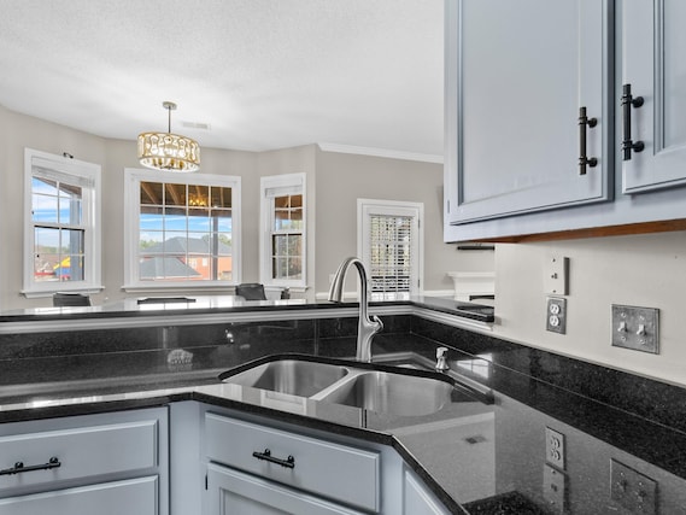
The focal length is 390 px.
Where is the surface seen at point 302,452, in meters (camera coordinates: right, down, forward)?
(-0.10, 0.47, 0.95)

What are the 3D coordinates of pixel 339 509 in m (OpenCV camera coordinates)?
(-0.01, 0.58, 0.89)

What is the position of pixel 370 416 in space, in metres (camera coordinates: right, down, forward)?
(0.07, 0.38, 0.92)

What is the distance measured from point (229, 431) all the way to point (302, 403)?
8.9 inches

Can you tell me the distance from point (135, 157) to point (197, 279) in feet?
5.47

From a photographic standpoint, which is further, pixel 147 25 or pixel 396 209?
pixel 396 209

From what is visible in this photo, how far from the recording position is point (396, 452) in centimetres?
83

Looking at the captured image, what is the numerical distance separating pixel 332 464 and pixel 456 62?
1102 millimetres

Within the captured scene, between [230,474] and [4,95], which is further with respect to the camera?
[4,95]

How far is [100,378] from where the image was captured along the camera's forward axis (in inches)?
48.6

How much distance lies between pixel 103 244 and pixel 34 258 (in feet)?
2.41

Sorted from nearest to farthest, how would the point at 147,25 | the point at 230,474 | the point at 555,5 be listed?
the point at 555,5
the point at 230,474
the point at 147,25

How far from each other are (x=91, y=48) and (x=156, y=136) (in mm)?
713

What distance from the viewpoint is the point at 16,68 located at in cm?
312

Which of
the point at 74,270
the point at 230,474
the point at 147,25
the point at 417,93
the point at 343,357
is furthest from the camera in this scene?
the point at 74,270

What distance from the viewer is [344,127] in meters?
4.38

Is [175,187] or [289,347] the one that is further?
[175,187]

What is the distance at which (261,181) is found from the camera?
530 cm

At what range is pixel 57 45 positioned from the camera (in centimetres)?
279

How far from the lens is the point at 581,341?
1.02 meters

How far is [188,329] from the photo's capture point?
5.31 feet

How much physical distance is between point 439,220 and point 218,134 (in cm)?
307

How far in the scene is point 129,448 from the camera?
1.06 m
